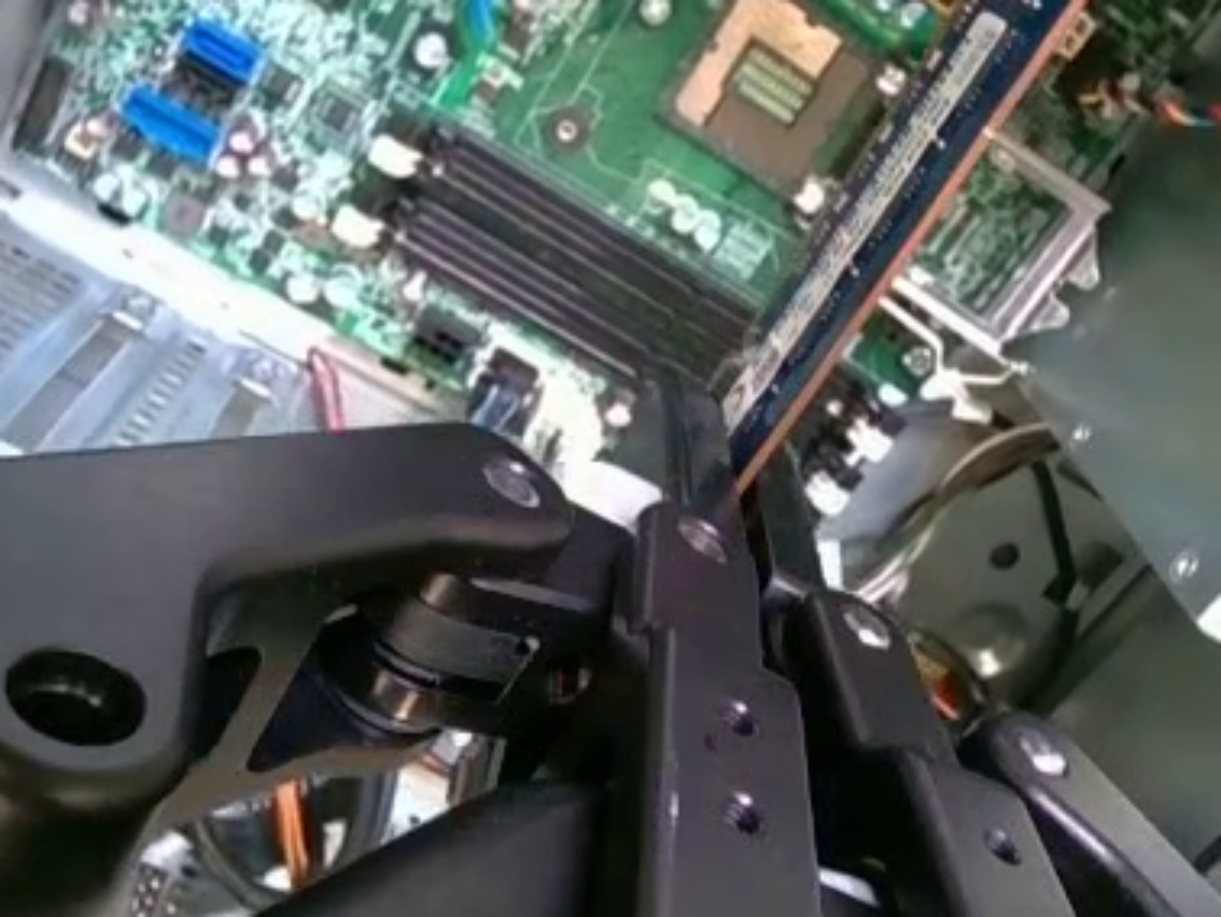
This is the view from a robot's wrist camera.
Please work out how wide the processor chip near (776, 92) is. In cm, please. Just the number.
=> 4.4
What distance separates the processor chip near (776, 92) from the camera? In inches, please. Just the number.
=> 12.9
